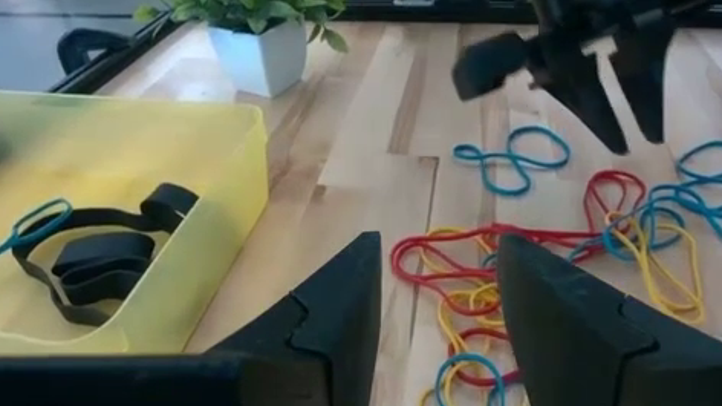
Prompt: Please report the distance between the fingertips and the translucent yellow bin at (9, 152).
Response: 42.7cm

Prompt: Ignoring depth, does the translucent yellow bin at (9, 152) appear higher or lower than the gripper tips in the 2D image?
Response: higher

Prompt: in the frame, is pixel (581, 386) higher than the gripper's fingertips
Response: no

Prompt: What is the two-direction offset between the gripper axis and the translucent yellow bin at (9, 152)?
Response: left by 32.0cm and down by 6.7cm

